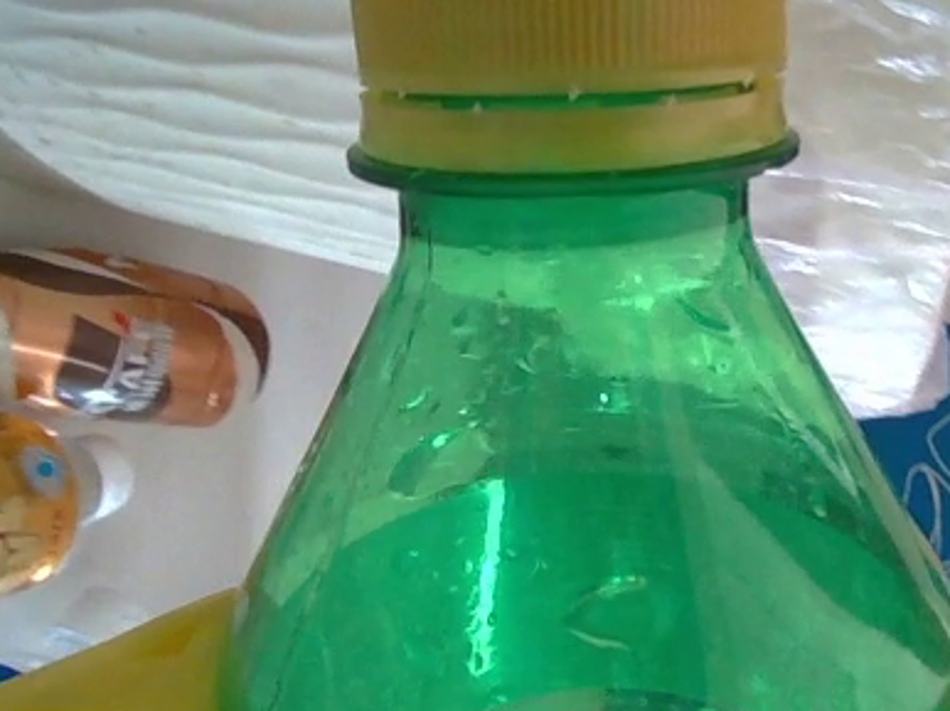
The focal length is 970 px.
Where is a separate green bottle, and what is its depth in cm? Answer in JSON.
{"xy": [594, 616], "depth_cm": 6.5}
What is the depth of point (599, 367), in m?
0.07
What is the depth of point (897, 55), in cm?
16.3
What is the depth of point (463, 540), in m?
0.07
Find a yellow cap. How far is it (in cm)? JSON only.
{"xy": [579, 18], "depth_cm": 6.9}
